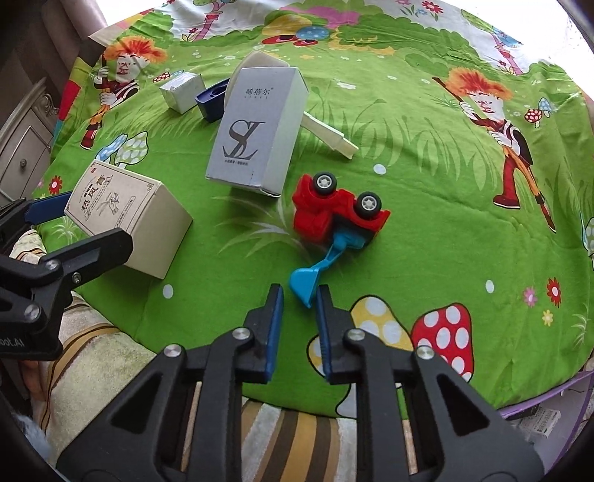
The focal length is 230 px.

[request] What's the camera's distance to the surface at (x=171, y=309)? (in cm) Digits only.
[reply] 12.8
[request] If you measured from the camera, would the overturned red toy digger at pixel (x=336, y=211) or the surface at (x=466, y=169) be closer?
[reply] overturned red toy digger at pixel (x=336, y=211)
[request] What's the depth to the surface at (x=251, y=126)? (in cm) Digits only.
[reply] 12.3
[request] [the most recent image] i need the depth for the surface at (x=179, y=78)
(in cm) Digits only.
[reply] 19.4
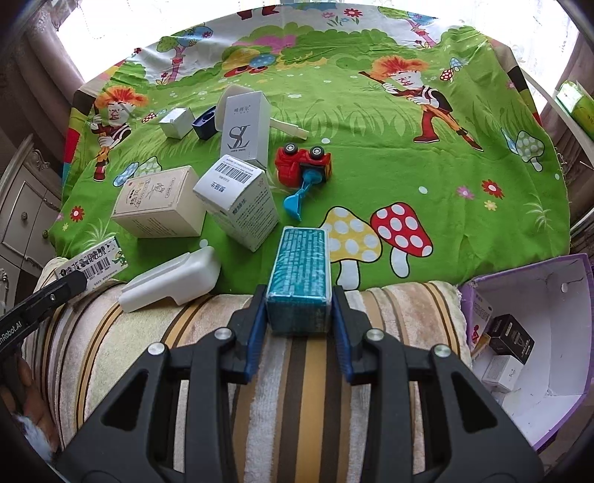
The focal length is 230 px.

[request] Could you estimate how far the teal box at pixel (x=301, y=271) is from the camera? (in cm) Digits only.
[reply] 11.6
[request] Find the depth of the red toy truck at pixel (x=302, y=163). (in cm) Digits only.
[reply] 20.3
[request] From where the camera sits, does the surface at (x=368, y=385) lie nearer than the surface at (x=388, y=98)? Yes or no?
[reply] Yes
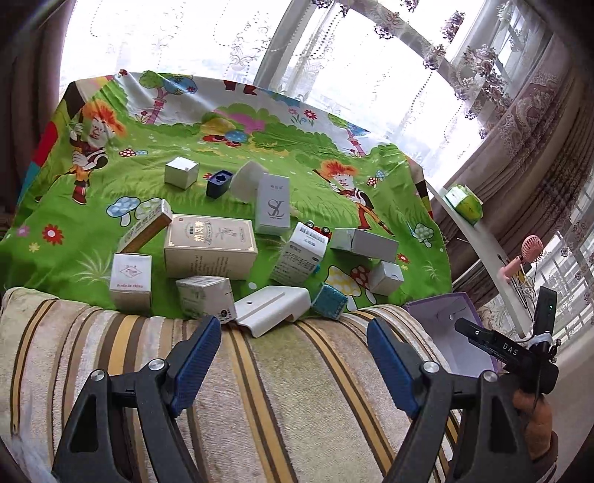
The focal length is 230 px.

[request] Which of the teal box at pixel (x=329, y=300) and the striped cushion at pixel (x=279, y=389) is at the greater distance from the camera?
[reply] teal box
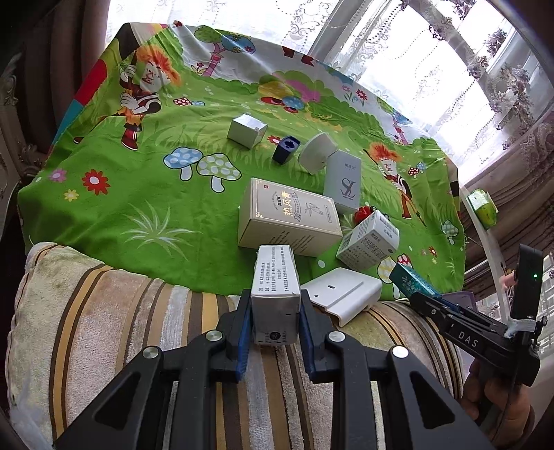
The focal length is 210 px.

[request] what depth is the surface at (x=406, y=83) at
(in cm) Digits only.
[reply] 47.6
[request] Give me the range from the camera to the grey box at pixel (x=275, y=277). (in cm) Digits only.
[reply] 11.6
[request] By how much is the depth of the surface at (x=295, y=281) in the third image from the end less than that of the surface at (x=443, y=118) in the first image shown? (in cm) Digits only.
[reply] 8.0
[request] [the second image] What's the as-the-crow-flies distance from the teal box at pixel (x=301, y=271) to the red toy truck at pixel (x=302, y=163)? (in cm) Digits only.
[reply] 12.0
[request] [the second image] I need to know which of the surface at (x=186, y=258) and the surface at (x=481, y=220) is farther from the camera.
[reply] surface at (x=481, y=220)
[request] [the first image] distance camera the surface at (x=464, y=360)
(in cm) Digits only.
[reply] 10.2
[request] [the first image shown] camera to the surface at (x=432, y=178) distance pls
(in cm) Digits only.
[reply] 15.7
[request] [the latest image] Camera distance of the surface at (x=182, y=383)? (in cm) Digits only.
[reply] 5.0
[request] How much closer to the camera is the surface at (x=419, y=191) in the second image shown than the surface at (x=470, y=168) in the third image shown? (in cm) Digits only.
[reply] 55.8
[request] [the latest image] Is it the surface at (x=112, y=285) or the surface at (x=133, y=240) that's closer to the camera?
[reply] surface at (x=112, y=285)
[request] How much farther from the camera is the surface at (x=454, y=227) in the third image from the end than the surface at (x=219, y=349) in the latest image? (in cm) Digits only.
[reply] 11.3
